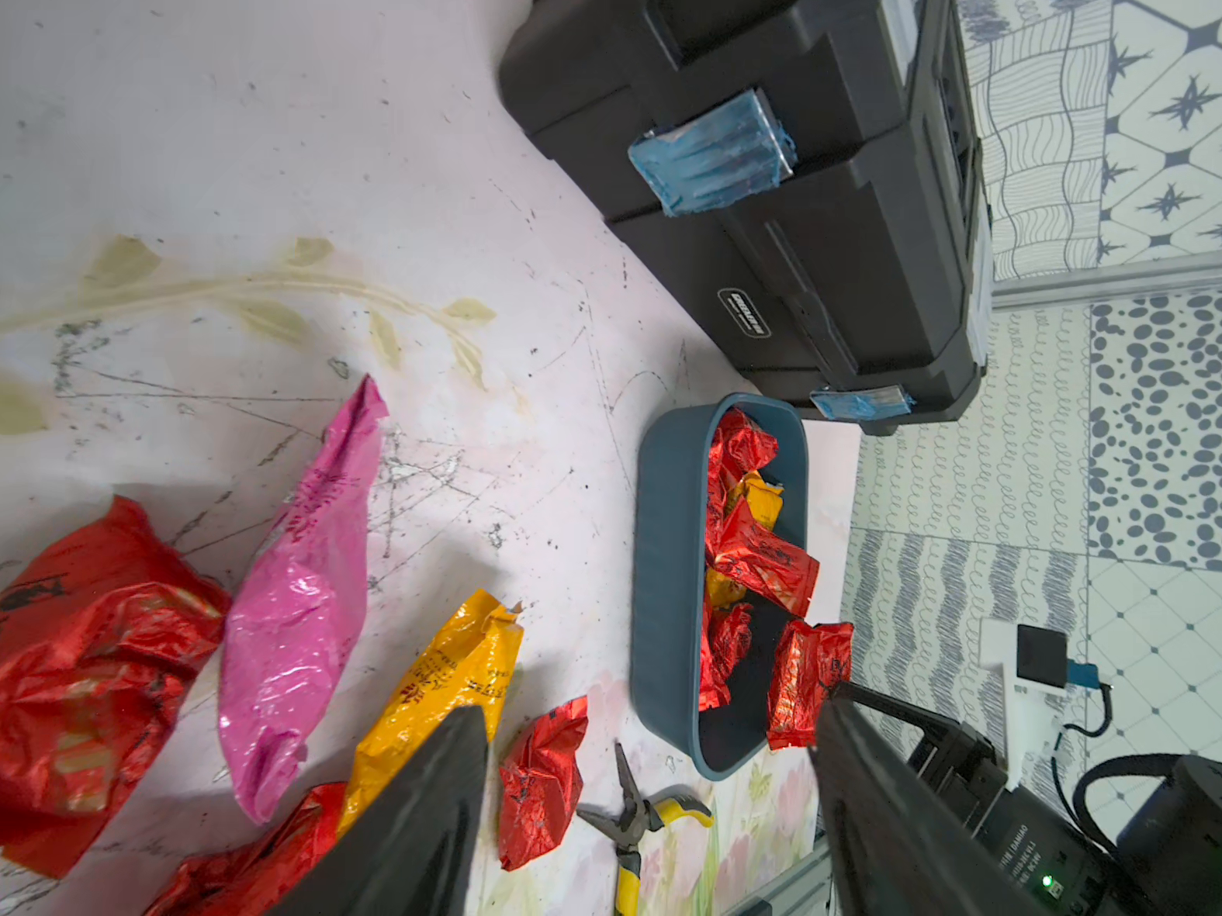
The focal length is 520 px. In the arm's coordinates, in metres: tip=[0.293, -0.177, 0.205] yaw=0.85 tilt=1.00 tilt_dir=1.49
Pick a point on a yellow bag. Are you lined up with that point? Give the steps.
Yellow bag: pixel (462, 672)
Going straight down, the gripper lands at: (345, 613)
Error right in the picture ≈ 0.056 m
Error up in the picture ≈ -0.038 m
Picture right, in the arm's axes = (cos(yaw), sin(yaw)) = (cos(0.85), sin(0.85)) = (0.660, 0.751)
Picture up, in the arm's axes = (-sin(yaw), cos(yaw)) = (-0.751, 0.660)
Move = error right × picture right + error up × picture up = 0.056 × (0.660, 0.751) + (-0.038) × (-0.751, 0.660) = (0.065, 0.017) m
New position = tip + move = (0.293, -0.177) + (0.065, 0.017) = (0.358, -0.160) m
Length of the move = √(0.065² + 0.017²) = 0.067 m
Lined up (within 0.02 m)? 0.067 ≥ 0.02, so no
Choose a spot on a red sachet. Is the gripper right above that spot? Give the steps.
Red sachet: pixel (539, 772)
Going straight down, the gripper lands at: (345, 613)
Error right in the picture ≈ 0.099 m
Error up in the picture ≈ -0.096 m
Picture right, in the arm's axes = (cos(yaw), sin(yaw)) = (cos(0.85), sin(0.85)) = (0.660, 0.751)
Picture up, in the arm's axes = (-sin(yaw), cos(yaw)) = (-0.751, 0.660)
Move = error right × picture right + error up × picture up = 0.099 × (0.660, 0.751) + (-0.096) × (-0.751, 0.660) = (0.137, 0.011) m
New position = tip + move = (0.293, -0.177) + (0.137, 0.011) = (0.430, -0.166) m
Length of the move = √(0.137² + 0.011²) = 0.137 m
Lined up (within 0.02 m)? 0.137 ≥ 0.02, so no
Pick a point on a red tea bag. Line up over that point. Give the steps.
Red tea bag: pixel (813, 655)
Going straight down, the gripper lands at: (345, 613)
Error right in the picture ≈ 0.305 m
Error up in the picture ≈ -0.084 m
Picture right, in the arm's axes = (cos(yaw), sin(yaw)) = (cos(0.85), sin(0.85)) = (0.660, 0.751)
Picture up, in the arm's axes = (-sin(yaw), cos(yaw)) = (-0.751, 0.660)
Move = error right × picture right + error up × picture up = 0.305 × (0.660, 0.751) + (-0.084) × (-0.751, 0.660) = (0.264, 0.174) m
New position = tip + move = (0.293, -0.177) + (0.264, 0.174) = (0.557, -0.003) m
Length of the move = √(0.264² + 0.174²) = 0.316 m
Lined up already (within 0.02 m)? 0.316 ≥ 0.02, so no
